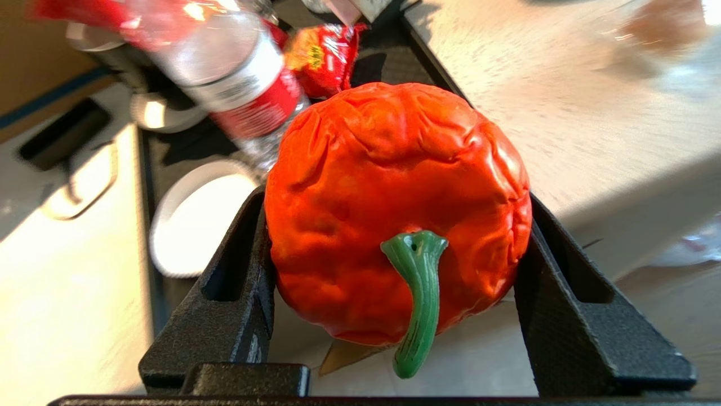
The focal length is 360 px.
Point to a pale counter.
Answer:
[562, 84]

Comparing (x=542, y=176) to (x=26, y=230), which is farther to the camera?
(x=26, y=230)

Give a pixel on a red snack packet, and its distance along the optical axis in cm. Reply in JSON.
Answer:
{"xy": [321, 57], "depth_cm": 33.9}

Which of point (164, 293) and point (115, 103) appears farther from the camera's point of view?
point (115, 103)

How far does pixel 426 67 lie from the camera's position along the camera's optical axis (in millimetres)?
355

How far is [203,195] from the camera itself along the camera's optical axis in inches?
14.35

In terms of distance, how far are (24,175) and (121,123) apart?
141 millimetres

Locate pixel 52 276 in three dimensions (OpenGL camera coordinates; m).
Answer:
(-0.305, -0.073, -0.362)

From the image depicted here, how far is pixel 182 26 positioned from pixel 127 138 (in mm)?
289

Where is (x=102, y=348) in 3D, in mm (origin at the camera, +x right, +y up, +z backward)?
(-220, -125, -313)

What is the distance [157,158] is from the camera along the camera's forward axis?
403mm

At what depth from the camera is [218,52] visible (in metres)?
0.21

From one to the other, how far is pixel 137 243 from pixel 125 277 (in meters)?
0.03

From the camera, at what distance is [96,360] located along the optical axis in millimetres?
309

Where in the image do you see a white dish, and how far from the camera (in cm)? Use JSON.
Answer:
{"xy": [191, 220], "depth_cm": 35.4}

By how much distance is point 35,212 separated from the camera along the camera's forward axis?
413mm

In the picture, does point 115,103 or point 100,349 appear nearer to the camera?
point 100,349

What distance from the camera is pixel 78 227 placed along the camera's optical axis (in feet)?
1.26

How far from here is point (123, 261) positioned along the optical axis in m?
0.35

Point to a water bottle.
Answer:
[225, 67]

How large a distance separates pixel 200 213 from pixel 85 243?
130 mm
